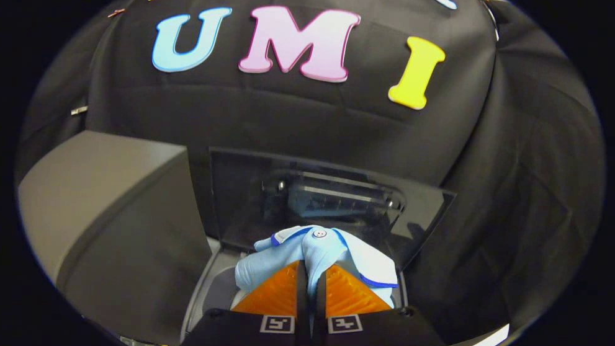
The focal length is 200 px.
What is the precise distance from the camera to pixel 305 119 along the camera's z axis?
64.9 cm

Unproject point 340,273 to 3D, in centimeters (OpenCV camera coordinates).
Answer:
(2.1, 7.3, 11.3)

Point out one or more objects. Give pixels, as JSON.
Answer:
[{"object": "light blue clothes", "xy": [309, 248]}, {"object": "washing machine", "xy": [117, 227]}]

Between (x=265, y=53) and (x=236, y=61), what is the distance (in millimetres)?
102

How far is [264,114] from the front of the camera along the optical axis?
64.2 cm

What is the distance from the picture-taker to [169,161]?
22.9 centimetres

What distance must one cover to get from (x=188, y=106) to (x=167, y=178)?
21.69 inches

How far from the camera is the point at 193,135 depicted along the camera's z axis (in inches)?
26.67

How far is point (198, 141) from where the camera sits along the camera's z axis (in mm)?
689

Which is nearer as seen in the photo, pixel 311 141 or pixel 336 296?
pixel 336 296

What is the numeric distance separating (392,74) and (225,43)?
57.3cm

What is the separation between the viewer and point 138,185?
0.577 feet

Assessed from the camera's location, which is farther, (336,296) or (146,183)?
(146,183)

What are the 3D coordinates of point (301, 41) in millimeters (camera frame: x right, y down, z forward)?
(-22, -480, 515)

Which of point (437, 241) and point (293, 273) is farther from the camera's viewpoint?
point (437, 241)

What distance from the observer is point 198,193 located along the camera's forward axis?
2.642ft

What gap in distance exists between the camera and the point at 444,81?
544mm

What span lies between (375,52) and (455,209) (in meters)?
0.759
